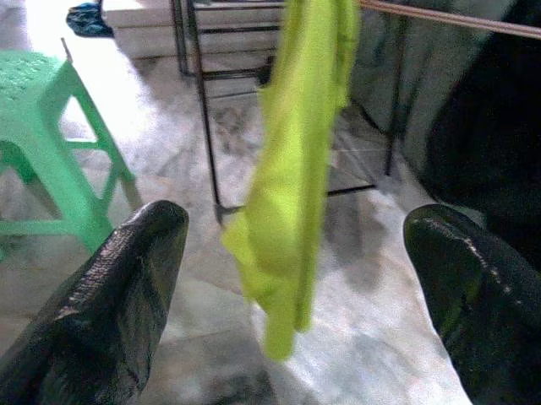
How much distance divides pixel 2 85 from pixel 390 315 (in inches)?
37.35

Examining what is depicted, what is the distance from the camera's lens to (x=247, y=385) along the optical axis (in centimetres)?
70.2

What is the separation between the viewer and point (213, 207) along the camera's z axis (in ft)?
3.210

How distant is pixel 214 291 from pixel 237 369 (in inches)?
7.30

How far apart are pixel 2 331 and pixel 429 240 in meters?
0.982

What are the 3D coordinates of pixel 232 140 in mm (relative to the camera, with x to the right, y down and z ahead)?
(-145, -215, 1188)

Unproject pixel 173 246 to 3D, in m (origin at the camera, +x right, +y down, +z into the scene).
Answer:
(-0.026, 0.011, 0.088)

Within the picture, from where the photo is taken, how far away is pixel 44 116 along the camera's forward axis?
25.56 inches

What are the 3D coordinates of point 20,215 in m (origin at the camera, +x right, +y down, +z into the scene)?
(-0.700, 0.035, 0.945)

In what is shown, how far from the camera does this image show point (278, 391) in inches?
27.30

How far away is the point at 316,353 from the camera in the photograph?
73.8 cm

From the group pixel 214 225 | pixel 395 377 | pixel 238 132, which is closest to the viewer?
pixel 395 377

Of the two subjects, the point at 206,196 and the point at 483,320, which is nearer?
the point at 483,320

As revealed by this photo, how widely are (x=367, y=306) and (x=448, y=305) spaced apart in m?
0.781

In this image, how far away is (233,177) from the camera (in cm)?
107.0

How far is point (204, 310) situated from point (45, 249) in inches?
18.03

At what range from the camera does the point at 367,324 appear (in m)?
0.778

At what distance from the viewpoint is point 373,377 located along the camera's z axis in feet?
2.322

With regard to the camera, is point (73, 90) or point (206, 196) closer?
point (73, 90)

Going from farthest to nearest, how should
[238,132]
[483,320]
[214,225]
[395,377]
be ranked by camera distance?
[238,132] → [214,225] → [395,377] → [483,320]

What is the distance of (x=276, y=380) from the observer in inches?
27.79
